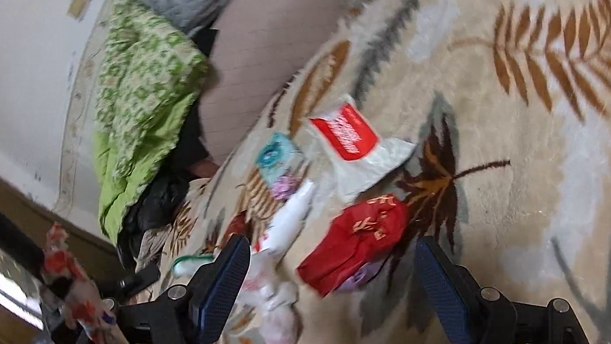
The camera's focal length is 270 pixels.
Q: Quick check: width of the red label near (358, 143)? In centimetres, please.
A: That'd be about 3.8 centimetres.
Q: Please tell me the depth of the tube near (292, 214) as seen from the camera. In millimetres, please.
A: It's 256 millimetres away.
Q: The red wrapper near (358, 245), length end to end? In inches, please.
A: I'd guess 3.2 inches.
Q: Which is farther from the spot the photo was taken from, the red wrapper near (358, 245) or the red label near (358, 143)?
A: It would be the red label.
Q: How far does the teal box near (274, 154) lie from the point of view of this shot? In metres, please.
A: It's 0.337 metres away.
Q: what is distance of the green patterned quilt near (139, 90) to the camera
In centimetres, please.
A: I'd say 48.7 centimetres.
